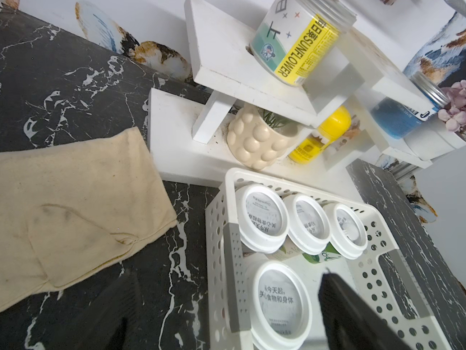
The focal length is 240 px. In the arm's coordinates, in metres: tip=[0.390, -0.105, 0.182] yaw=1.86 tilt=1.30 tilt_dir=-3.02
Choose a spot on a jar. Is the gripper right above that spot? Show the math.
Jar: pixel (304, 23)
Spot straight below the gripper: (127, 348)
Gap right in the picture: about 0.054 m
Gap up in the picture: about 0.222 m
Picture right, in the arm's axes = (cos(yaw), sin(yaw)) = (cos(1.86), sin(1.86)) = (-0.285, 0.958)
Picture up, in the arm's axes = (-sin(yaw), cos(yaw)) = (-0.958, -0.285)
Move = gap right * picture right + gap up * picture up = 0.054 * (-0.285, 0.958) + 0.222 * (-0.958, -0.285) = (-0.228, -0.012) m
Target = tip + move = (0.390, -0.105) + (-0.228, -0.012) = (0.162, -0.117) m
Length of the move = sqrt((-0.228)^2 + (-0.012)^2) = 0.228 m
Lined up (within 0.02 m)? 0.228 >= 0.02, so no
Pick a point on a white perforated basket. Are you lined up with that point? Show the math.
White perforated basket: pixel (419, 332)
Spot straight below the gripper: (127, 348)
Gap right in the picture: about 0.363 m
Gap up in the picture: about 0.033 m
Picture right, in the arm's axes = (cos(yaw), sin(yaw)) = (cos(1.86), sin(1.86)) = (-0.285, 0.958)
Picture up, in the arm's axes = (-sin(yaw), cos(yaw)) = (-0.958, -0.285)
Move = gap right * picture right + gap up * picture up = 0.363 * (-0.285, 0.958) + 0.033 * (-0.958, -0.285) = (-0.135, 0.338) m
Target = tip + move = (0.390, -0.105) + (-0.135, 0.338) = (0.255, 0.233) m
Length of the move = sqrt((-0.135)^2 + 0.338^2) = 0.364 m
Lined up (within 0.02 m)? 0.364 >= 0.02, so no
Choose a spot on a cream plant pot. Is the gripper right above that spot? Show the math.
Cream plant pot: pixel (258, 145)
Spot straight below the gripper: (127, 348)
Gap right in the picture: about 0.107 m
Gap up in the picture: about 0.223 m
Picture right, in the arm's axes = (cos(yaw), sin(yaw)) = (cos(1.86), sin(1.86)) = (-0.285, 0.958)
Picture up, in the arm's axes = (-sin(yaw), cos(yaw)) = (-0.958, -0.285)
Move = gap right * picture right + gap up * picture up = 0.107 * (-0.285, 0.958) + 0.223 * (-0.958, -0.285) = (-0.244, 0.039) m
Target = tip + move = (0.390, -0.105) + (-0.244, 0.039) = (0.146, -0.066) m
Length of the move = sqrt((-0.244)^2 + 0.039^2) = 0.247 m
Lined up (within 0.02 m)? 0.247 >= 0.02, so no
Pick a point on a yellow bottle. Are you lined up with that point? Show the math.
Yellow bottle: pixel (335, 125)
Spot straight below the gripper: (127, 348)
Gap right in the picture: about 0.239 m
Gap up in the picture: about 0.290 m
Picture right, in the arm's axes = (cos(yaw), sin(yaw)) = (cos(1.86), sin(1.86)) = (-0.285, 0.958)
Picture up, in the arm's axes = (-sin(yaw), cos(yaw)) = (-0.958, -0.285)
Move = gap right * picture right + gap up * picture up = 0.239 * (-0.285, 0.958) + 0.290 * (-0.958, -0.285) = (-0.346, 0.146) m
Target = tip + move = (0.390, -0.105) + (-0.346, 0.146) = (0.044, 0.041) m
Length of the move = sqrt((-0.346)^2 + 0.146^2) = 0.376 m
Lined up (within 0.02 m)? 0.376 >= 0.02, so no
